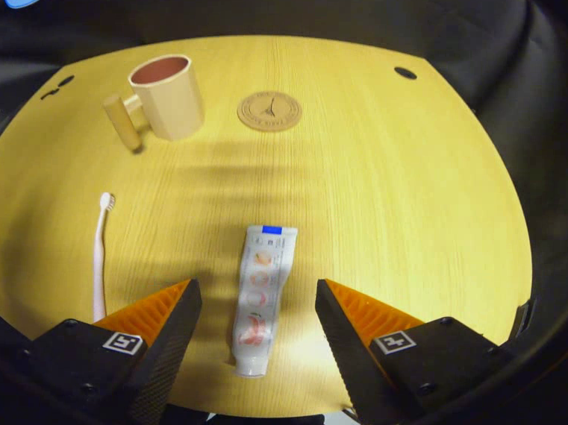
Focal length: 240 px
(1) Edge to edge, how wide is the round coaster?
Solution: 96 mm
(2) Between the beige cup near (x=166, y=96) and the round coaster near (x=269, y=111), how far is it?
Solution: 154 mm
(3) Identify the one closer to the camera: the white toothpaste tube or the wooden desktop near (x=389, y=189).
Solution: The white toothpaste tube
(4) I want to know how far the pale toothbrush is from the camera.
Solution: 222 mm
